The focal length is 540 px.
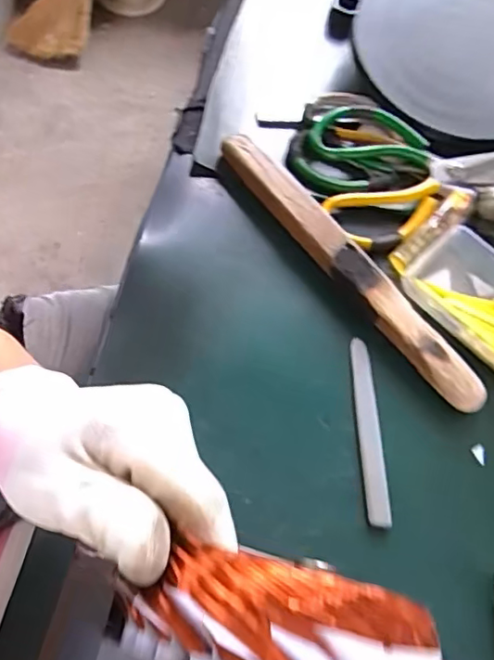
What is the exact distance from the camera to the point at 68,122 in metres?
1.47

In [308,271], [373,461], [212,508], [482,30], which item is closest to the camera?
[212,508]

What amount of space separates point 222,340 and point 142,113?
125.6cm

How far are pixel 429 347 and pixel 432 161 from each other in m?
0.18

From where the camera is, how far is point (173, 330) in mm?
416

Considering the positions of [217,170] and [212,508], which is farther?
[217,170]

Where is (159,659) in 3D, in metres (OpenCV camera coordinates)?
(-0.030, 0.109, 0.179)

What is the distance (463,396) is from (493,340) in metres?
0.05

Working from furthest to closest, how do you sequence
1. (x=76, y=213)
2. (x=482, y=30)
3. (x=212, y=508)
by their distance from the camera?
(x=76, y=213) → (x=482, y=30) → (x=212, y=508)

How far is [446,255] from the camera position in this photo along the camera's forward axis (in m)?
0.47

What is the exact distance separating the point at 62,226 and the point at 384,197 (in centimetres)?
101.8

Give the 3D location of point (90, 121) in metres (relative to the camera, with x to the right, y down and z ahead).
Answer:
(-0.442, -0.586, 1.473)

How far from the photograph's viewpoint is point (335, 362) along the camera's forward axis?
418 millimetres

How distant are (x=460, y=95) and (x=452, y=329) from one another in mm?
230

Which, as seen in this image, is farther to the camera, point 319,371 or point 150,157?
point 150,157

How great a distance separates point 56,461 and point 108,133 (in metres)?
1.43

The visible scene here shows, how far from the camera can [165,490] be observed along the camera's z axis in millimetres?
198

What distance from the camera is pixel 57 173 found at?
1.34 metres

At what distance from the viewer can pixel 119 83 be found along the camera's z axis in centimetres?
154.6

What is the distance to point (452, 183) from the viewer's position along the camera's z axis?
0.50 meters

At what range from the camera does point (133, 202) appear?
1307 millimetres

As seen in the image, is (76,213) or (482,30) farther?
(76,213)

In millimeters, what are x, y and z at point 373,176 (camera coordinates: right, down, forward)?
(107, -135, 501)
